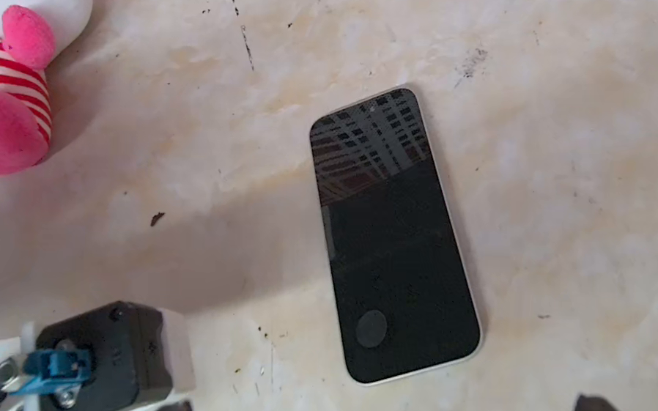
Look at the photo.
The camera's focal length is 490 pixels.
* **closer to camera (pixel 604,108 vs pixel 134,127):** pixel 604,108
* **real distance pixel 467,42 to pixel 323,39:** 10.2 cm
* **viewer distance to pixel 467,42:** 30.2 cm
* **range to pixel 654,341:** 21.5 cm
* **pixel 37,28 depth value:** 36.0 cm
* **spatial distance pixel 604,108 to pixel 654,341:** 11.6 cm
